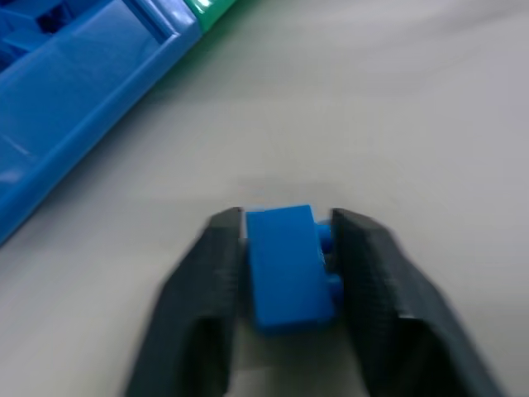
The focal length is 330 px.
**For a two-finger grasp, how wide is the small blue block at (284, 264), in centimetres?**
About 2 cm.

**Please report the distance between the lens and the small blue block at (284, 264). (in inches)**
About 3 in.

